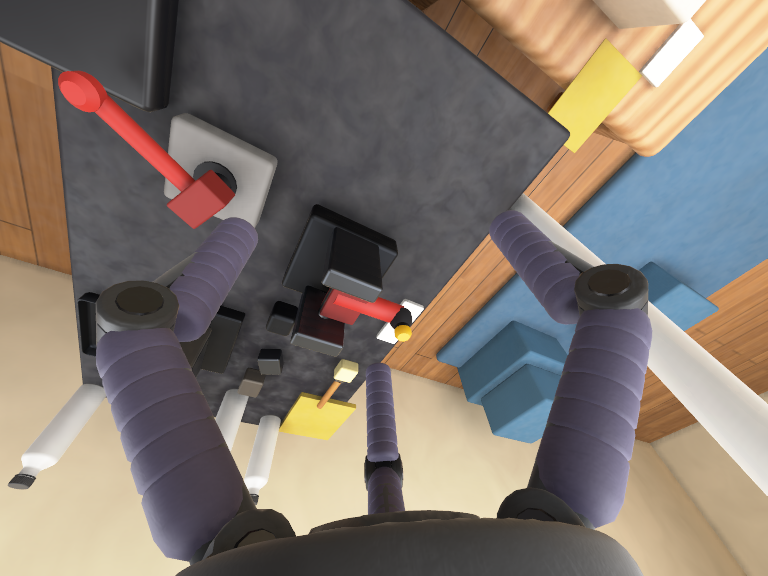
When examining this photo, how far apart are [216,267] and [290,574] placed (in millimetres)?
74

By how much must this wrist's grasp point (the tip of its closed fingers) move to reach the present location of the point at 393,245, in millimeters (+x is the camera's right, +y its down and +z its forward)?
(20, -74, 385)

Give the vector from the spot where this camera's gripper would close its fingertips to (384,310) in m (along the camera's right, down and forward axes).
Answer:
(0.004, 0.037, 0.354)

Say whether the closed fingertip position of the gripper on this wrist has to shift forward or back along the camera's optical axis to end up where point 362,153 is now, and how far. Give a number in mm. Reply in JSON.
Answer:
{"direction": "forward", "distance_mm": 316}

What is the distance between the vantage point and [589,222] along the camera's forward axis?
1.309 m

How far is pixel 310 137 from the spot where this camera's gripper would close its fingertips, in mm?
384

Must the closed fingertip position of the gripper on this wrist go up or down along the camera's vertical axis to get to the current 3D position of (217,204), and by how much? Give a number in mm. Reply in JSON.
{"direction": "up", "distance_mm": 102}

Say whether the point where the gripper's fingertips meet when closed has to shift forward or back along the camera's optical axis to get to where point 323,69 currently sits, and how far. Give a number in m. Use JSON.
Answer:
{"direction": "forward", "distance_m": 0.250}

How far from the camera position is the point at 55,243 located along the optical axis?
129.4 centimetres

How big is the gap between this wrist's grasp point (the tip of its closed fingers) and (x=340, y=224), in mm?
363

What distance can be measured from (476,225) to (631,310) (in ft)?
1.633

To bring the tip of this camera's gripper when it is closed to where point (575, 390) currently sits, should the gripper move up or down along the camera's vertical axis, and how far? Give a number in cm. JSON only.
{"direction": "down", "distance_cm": 2.1}

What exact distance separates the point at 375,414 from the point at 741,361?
3434 mm

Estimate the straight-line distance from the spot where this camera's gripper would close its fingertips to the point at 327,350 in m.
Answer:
0.361

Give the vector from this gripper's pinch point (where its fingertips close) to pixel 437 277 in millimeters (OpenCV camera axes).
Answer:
(113, -21, 473)

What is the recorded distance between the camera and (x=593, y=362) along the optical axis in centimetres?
6.0

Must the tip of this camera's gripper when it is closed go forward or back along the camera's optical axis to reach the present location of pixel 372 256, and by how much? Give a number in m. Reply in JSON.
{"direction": "forward", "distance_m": 0.318}

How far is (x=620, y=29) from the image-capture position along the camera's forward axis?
592mm

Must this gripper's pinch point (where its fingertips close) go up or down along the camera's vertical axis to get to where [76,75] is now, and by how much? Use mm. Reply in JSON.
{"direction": "up", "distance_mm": 203}

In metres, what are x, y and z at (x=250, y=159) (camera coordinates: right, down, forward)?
(-0.184, -0.177, 0.405)
